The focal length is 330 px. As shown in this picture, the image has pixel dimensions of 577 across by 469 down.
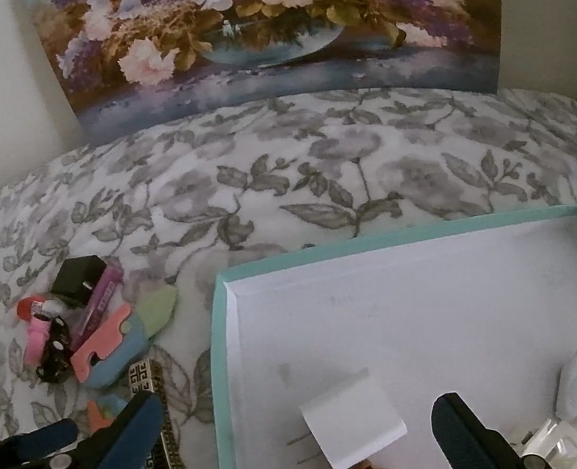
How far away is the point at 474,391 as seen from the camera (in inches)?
5.88

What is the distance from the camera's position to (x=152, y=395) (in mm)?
88

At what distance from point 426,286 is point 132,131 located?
43.4 centimetres

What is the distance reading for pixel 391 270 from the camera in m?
0.207

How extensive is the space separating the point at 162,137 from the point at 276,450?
0.377m

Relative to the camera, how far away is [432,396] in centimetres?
15.4

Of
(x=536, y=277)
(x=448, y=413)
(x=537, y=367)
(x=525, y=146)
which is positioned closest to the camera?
(x=448, y=413)

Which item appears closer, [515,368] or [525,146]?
[515,368]

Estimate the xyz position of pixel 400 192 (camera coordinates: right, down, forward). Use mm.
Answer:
(90, -37, 253)

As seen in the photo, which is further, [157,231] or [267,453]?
[157,231]

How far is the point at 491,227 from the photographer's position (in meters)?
0.196

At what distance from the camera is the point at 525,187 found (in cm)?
23.8

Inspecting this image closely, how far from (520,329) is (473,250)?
0.211 ft

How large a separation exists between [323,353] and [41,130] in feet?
2.087

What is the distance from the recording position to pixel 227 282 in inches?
8.10

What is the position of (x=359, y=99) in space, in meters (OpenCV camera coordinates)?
(0.081, -0.161, 0.353)

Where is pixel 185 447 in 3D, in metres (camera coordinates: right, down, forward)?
(-0.066, 0.129, 0.163)

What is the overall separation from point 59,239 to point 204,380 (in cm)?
27.3

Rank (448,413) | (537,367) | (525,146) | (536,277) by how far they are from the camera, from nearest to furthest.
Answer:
(448,413), (537,367), (536,277), (525,146)

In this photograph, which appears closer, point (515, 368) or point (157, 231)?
point (515, 368)

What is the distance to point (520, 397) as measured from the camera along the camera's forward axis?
5.47 inches

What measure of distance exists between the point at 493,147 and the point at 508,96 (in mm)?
151

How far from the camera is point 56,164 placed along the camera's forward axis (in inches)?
18.02
